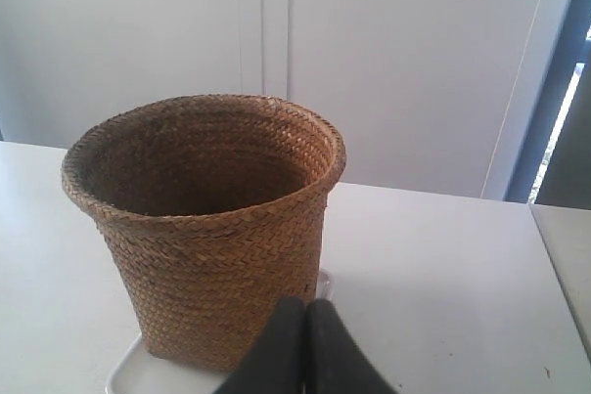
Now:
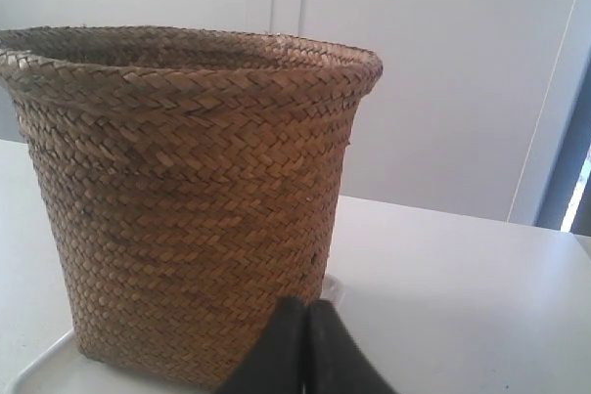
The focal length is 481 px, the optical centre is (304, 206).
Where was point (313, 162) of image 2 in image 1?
[300, 237]
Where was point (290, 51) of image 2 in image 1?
[279, 112]
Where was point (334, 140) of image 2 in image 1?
[313, 217]
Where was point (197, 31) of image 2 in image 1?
[204, 97]
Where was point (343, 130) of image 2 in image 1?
[320, 207]
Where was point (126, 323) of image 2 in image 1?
[182, 341]
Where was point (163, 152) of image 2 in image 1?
[201, 253]
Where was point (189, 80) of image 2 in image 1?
[215, 222]
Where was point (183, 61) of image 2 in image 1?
[196, 121]
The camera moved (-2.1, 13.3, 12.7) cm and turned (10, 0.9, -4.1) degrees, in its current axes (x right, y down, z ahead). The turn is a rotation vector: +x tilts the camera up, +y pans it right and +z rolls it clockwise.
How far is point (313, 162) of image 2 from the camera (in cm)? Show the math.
Match in image 1: (300, 237)
Lens distortion: small
Corrected for the turn = (300, 237) rotated by (-10, -0.9, 4.1) degrees = (287, 322)
Parallax in y = 322 - 162 = 160 px
Pixels from centre = 322 - 206 = 116 px
Depth = (focal length * move down - pixels from centre * move ahead) / parallax = (481 * 13.3 - 116 * 12.7) / 160 = (6397.3 - 1473.2) / 160 = 4924.1 / 160 = 30.8 cm
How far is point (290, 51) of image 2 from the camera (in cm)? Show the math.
Match in image 1: (279, 112)
Lens distortion: small
Corrected for the turn = (279, 112) rotated by (-10, -0.9, 4.1) degrees = (276, 195)
Parallax in y = 195 - 51 = 144 px
Pixels from centre = 195 - 206 = -11 px
Depth = (focal length * move down - pixels from centre * move ahead) / parallax = (481 * 13.3 - (-11) * 12.7) / 144 = (6397.3 - (-139.7)) / 144 = 6537 / 144 = 45.4 cm
